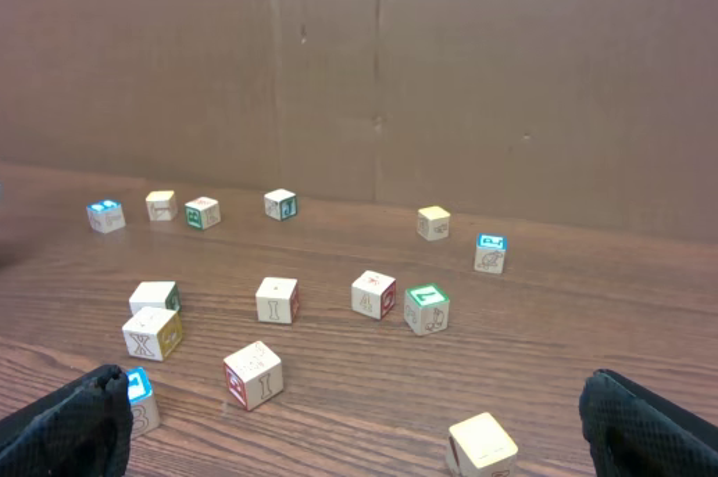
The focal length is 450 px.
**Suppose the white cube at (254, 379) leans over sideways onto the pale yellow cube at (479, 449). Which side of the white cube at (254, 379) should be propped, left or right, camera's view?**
right

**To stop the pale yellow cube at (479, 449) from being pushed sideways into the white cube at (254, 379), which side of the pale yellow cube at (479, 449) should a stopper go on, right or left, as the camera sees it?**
left

